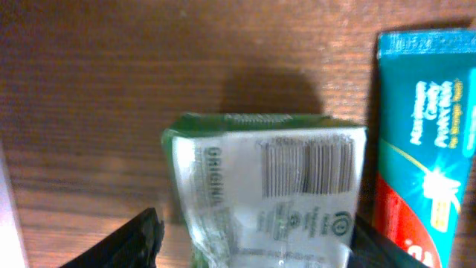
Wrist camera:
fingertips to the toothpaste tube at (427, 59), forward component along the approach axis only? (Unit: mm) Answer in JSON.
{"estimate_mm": 11}
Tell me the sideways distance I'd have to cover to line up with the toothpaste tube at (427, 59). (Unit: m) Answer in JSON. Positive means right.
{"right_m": 0.064}
